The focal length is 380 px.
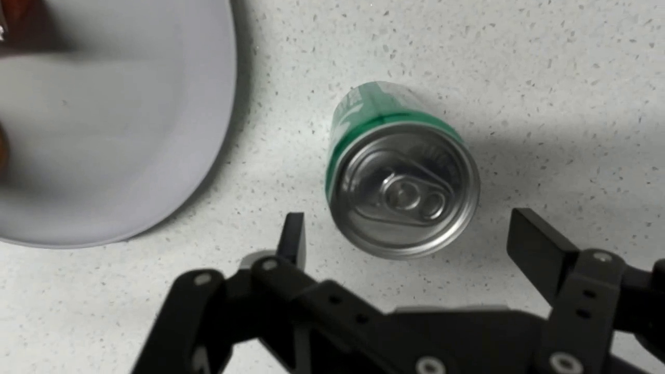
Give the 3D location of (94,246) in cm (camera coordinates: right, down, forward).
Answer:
(-16.1, 3.9, 25.4)

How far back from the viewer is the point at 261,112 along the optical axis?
23.0 centimetres

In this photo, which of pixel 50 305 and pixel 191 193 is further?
pixel 50 305

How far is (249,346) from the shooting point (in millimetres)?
304

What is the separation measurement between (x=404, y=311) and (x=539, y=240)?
2.66 inches

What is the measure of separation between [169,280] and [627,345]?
0.340m

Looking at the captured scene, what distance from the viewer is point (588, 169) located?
0.235 metres

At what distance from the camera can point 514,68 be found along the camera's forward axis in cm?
21.4

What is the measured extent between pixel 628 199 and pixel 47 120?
367mm

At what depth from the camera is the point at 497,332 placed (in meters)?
0.089

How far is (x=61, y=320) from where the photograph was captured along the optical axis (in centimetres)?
30.1

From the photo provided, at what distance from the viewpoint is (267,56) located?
8.54 inches

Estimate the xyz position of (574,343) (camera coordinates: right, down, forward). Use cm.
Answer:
(4.7, 3.1, 7.5)

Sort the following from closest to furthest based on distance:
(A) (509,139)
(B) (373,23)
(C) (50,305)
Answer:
(B) (373,23)
(A) (509,139)
(C) (50,305)

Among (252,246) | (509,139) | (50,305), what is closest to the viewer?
(509,139)

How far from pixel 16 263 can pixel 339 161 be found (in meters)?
0.287

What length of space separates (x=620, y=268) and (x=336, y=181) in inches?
3.55

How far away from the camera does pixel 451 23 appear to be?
20.7 centimetres

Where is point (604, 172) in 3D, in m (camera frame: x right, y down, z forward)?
(0.167, -0.009, 0.236)

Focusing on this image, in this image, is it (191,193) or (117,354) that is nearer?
(191,193)

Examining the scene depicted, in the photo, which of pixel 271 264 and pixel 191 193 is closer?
pixel 271 264

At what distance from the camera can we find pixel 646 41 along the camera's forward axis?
8.13 inches

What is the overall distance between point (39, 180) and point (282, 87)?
0.172 m
